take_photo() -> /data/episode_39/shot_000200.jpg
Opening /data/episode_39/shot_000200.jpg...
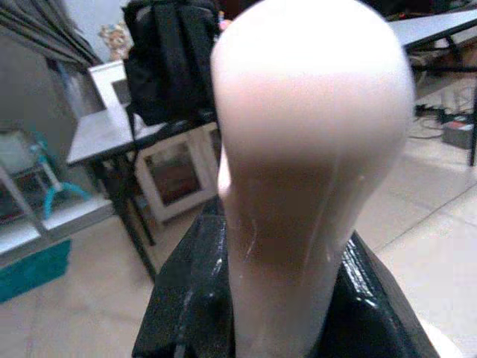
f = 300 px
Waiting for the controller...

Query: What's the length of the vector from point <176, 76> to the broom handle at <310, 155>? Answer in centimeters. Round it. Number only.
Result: 67
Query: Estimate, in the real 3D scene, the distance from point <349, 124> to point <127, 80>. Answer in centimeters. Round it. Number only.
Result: 82
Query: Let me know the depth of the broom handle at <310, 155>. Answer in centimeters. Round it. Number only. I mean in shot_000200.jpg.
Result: 5
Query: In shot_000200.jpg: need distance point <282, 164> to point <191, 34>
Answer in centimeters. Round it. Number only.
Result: 67
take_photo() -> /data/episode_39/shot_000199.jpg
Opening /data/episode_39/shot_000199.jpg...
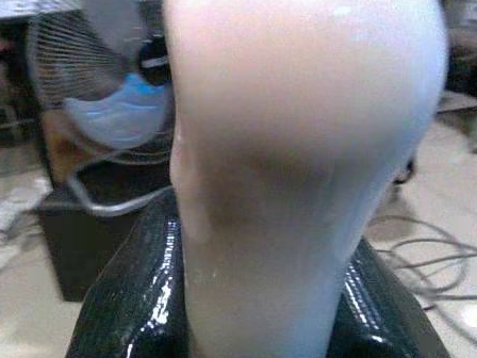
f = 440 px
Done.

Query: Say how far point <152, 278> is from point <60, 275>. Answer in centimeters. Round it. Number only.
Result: 97
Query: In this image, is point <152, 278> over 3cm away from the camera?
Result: Yes
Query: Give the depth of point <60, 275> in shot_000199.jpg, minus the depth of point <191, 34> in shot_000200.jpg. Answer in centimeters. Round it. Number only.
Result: 28
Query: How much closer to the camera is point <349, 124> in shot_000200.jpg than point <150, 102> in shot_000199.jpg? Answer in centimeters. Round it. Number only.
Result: 75
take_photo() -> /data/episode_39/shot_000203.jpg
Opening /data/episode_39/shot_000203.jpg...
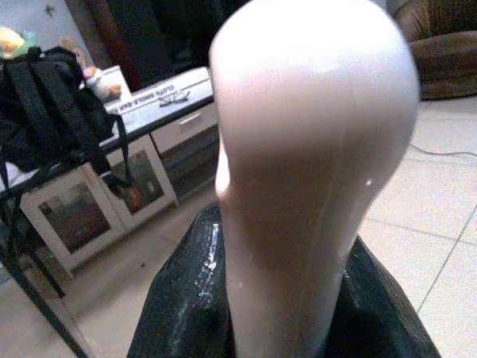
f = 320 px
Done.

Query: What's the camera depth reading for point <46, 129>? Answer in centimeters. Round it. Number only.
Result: 75
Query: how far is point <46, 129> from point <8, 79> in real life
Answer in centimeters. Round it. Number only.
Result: 13
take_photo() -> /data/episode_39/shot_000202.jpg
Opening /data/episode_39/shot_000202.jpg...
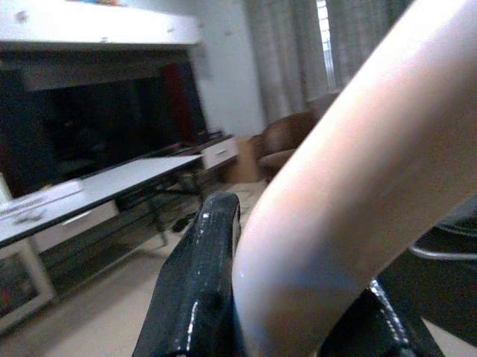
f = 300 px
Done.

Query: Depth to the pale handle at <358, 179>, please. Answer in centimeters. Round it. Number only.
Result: 6
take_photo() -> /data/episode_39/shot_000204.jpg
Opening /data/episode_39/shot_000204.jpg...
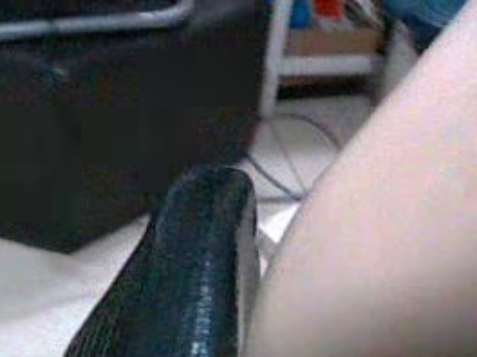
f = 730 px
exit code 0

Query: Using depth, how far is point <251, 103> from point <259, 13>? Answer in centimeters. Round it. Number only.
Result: 14
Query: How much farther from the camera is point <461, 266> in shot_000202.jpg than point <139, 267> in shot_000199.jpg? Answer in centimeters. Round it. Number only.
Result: 80
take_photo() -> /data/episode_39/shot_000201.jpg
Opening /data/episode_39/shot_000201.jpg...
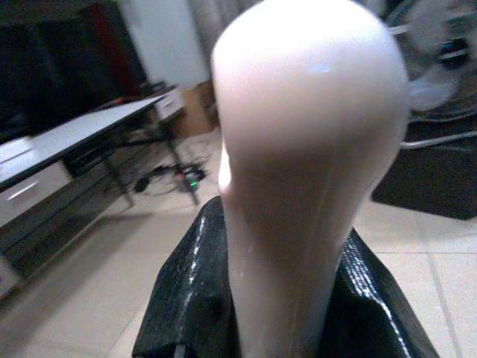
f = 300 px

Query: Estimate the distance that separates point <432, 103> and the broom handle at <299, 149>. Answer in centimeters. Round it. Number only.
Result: 112
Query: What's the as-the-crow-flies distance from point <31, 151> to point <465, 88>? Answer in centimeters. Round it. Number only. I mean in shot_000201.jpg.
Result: 153
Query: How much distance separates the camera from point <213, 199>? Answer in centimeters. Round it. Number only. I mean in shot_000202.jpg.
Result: 9
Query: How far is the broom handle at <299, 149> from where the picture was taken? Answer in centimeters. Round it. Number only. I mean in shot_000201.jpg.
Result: 5
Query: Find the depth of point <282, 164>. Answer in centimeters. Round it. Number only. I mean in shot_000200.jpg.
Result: 6
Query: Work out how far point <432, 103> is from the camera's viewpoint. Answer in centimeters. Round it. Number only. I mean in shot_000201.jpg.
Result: 96
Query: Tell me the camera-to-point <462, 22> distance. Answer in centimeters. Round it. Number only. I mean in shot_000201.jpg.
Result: 89
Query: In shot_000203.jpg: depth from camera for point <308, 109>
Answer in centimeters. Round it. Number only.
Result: 5
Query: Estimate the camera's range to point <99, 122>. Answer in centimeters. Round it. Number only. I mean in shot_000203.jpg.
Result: 88
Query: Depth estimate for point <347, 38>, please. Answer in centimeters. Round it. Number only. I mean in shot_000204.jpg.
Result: 121
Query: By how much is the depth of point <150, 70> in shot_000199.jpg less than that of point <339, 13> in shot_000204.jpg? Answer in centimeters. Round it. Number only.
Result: 48
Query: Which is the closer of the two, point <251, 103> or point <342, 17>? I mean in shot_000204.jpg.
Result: point <251, 103>
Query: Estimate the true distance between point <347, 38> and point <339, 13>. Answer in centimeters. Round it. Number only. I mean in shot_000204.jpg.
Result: 5
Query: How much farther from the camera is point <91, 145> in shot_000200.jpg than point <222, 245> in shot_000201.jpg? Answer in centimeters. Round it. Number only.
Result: 73
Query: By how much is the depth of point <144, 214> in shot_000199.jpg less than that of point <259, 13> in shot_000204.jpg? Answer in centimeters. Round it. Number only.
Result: 91
